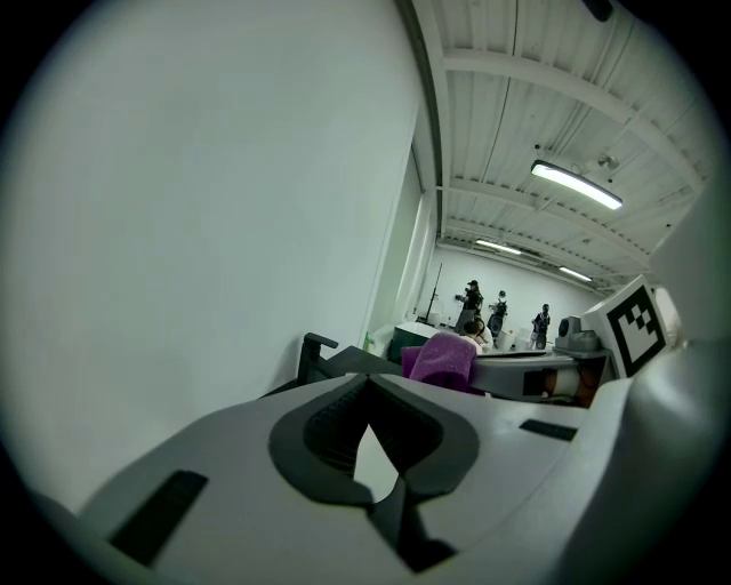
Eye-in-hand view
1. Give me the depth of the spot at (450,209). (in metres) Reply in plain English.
The range from the camera to the spot at (450,209) is 3.5 metres.
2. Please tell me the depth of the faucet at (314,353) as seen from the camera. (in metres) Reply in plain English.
The faucet at (314,353) sits 0.5 metres from the camera.
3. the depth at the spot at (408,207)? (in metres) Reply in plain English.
The z-distance from the camera to the spot at (408,207) is 2.1 metres.
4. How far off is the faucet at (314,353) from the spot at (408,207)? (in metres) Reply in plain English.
The estimated distance from the faucet at (314,353) to the spot at (408,207) is 2.2 metres.
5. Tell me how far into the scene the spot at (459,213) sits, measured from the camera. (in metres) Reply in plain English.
From where the picture was taken, the spot at (459,213) is about 3.5 metres away.
